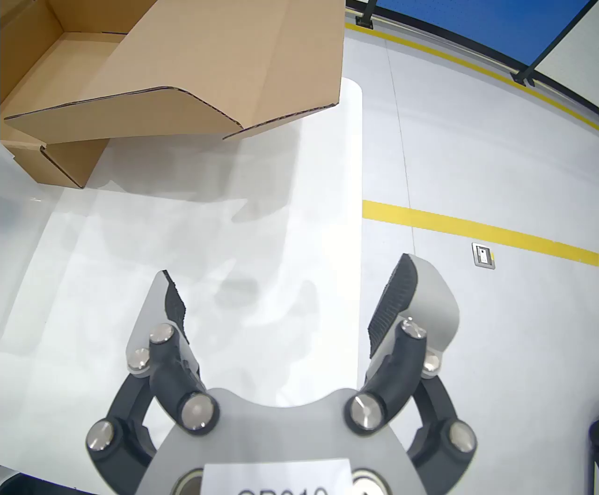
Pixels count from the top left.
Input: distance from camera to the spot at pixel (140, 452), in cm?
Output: 6.0 cm
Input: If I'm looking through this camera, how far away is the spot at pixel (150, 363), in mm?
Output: 70 mm
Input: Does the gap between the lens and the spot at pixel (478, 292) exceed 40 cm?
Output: yes
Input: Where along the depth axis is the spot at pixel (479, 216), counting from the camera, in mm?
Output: 813 mm
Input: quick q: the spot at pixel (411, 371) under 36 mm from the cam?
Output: no
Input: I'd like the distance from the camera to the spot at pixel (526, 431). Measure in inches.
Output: 24.8 in
